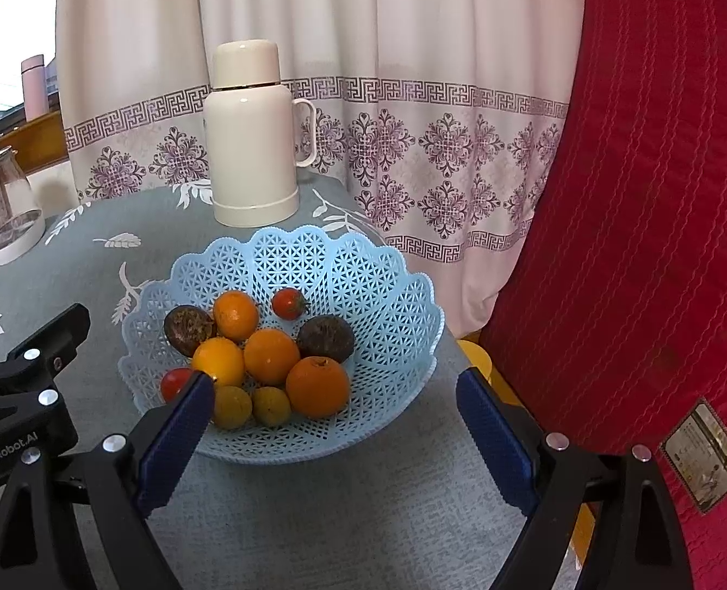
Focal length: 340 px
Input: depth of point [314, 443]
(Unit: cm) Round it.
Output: Close to 17 centimeters.
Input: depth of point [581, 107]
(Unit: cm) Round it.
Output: Close to 72 centimeters.
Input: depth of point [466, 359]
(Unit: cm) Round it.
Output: Close to 25 centimeters.
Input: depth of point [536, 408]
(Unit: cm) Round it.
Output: Close to 95 centimeters.
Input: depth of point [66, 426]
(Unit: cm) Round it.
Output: Close to 7 centimeters.
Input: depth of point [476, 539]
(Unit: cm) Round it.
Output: Close to 13 centimeters.
